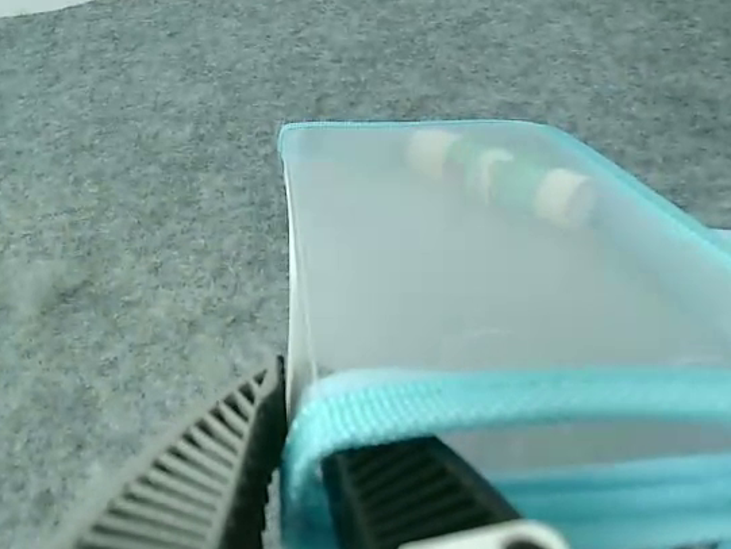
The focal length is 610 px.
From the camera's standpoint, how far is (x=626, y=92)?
309mm

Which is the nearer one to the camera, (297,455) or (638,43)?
(297,455)

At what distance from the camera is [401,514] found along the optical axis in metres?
0.087

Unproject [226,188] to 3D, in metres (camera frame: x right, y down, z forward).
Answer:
(-0.064, -0.040, 0.281)

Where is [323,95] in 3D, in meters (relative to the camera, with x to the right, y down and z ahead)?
(-0.022, -0.094, 0.318)

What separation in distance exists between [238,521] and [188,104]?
27.3 centimetres

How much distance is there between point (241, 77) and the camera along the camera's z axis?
0.329 meters

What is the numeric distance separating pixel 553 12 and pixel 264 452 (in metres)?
0.329

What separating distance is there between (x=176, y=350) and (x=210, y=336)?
13mm

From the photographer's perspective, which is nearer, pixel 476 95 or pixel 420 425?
pixel 420 425

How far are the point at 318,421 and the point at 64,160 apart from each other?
254mm

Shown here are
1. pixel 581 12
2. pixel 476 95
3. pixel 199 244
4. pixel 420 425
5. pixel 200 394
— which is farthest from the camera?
pixel 581 12

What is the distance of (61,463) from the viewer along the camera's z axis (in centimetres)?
20.6

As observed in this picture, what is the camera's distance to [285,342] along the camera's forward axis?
0.753 ft

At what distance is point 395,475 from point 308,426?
0.059 ft

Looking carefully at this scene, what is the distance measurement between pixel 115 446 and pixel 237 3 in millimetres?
279

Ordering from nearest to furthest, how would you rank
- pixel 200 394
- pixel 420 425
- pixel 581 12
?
pixel 420 425 < pixel 200 394 < pixel 581 12

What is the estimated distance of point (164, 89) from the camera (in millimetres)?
326

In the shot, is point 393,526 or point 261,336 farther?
point 261,336

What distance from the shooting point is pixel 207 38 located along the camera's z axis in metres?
0.352

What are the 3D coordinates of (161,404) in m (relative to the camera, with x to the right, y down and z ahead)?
(-0.073, 0.047, 0.217)

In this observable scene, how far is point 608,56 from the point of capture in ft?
1.072

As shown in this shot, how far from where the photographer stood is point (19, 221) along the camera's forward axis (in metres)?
0.275
